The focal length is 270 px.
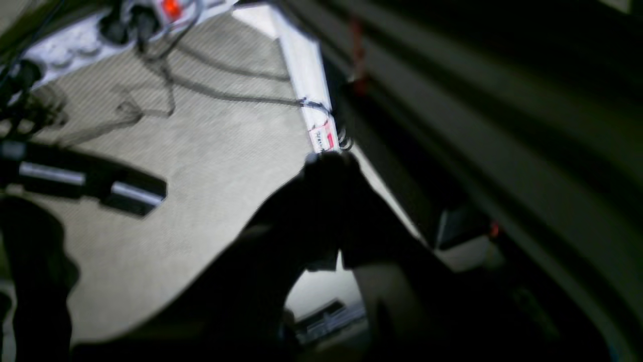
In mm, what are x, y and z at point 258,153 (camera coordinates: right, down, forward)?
(-152, -68, 605)

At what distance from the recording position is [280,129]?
22.97 inches

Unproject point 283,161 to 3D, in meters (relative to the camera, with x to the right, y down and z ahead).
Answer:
(-0.102, -0.053, 0.641)

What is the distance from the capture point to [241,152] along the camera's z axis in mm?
591

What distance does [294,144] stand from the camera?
62.2cm

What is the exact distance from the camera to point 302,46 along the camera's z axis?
47.9cm

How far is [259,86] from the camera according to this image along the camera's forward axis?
0.508m

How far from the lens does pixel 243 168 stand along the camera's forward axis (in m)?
0.619

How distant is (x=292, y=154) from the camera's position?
637mm

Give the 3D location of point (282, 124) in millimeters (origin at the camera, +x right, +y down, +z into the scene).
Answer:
(-93, -125, 575)

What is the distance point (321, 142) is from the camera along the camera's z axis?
62.9cm

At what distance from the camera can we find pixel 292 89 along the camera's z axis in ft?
1.742
